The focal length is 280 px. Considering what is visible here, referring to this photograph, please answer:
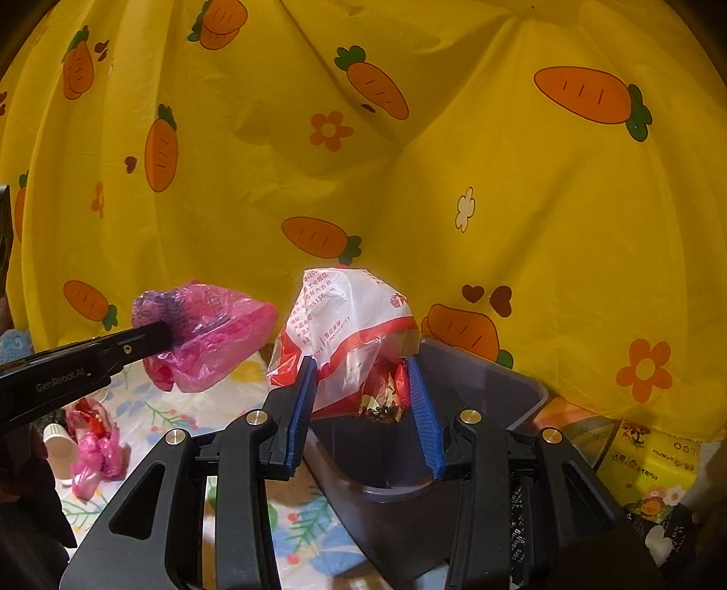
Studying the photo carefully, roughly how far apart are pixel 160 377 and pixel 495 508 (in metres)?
0.184

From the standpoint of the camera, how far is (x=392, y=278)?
1.963ft

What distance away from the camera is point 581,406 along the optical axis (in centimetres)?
27.9

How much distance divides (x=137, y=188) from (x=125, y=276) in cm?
17.8

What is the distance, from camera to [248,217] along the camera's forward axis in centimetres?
51.5

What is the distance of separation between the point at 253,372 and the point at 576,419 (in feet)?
1.594

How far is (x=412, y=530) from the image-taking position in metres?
0.156

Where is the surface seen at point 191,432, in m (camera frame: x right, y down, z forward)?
(-0.222, 0.177, 0.286)

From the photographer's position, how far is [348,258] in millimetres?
589

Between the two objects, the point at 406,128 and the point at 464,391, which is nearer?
the point at 464,391

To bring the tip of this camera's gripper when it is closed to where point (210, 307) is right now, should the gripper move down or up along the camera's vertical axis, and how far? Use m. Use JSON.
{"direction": "up", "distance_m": 0.031}

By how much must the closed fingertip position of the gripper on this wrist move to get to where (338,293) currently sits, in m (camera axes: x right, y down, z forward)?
(-0.012, -0.038, 0.001)

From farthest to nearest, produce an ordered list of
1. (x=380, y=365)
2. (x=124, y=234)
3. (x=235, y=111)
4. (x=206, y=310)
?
(x=235, y=111) > (x=124, y=234) > (x=206, y=310) > (x=380, y=365)

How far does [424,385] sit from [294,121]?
0.535 metres

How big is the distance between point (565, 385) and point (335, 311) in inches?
14.68

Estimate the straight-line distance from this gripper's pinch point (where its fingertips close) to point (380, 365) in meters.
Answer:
0.017

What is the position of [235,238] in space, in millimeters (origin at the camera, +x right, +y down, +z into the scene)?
(-245, -116, 499)

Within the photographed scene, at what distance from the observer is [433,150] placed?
17.66 inches

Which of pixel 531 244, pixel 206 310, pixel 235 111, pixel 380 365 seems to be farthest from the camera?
pixel 235 111

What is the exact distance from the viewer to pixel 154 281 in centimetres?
40.9

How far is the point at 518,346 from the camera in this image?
385mm

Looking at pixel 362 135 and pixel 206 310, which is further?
pixel 362 135

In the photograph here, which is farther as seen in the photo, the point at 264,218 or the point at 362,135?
the point at 264,218

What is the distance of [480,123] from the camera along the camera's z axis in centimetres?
33.9

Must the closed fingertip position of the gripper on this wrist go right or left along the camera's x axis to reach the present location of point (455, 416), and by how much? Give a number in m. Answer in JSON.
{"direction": "right", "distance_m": 0.027}

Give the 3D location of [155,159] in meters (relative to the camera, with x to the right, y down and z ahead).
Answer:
(-0.342, -0.228, 0.329)
